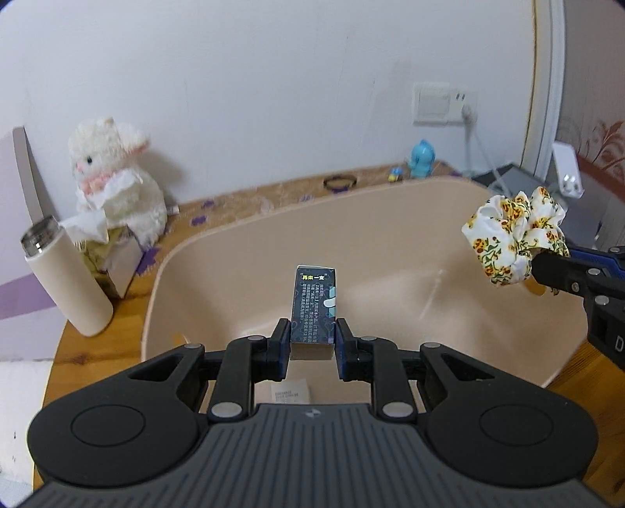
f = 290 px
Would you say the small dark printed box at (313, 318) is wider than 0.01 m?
Yes.
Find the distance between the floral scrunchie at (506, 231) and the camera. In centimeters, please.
12.0 cm.
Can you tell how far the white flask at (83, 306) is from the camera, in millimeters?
268 mm.
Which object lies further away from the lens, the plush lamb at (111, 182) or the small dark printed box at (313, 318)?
The plush lamb.
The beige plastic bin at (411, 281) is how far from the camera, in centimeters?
31.6 cm.
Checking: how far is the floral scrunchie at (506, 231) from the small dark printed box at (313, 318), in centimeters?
10.7 cm.
